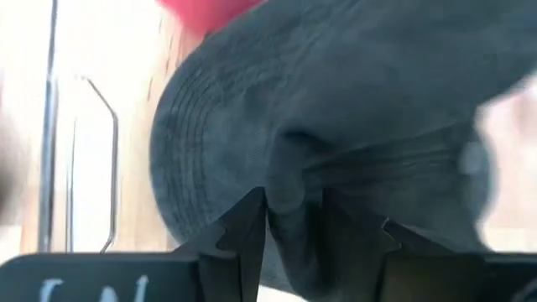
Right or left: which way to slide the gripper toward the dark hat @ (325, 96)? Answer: Right
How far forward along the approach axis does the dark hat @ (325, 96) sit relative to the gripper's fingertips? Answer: 1.2 cm
